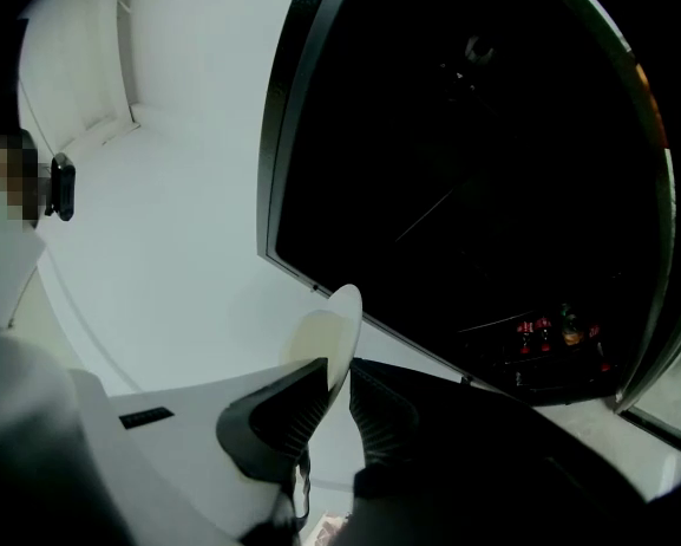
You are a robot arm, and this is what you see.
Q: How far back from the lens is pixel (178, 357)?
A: 370 millimeters
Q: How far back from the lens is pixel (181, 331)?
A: 395 millimeters
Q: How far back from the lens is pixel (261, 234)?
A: 218 millimeters
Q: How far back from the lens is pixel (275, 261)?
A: 261 millimeters
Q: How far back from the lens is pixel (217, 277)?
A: 447 millimeters
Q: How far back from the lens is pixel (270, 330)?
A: 448 millimeters
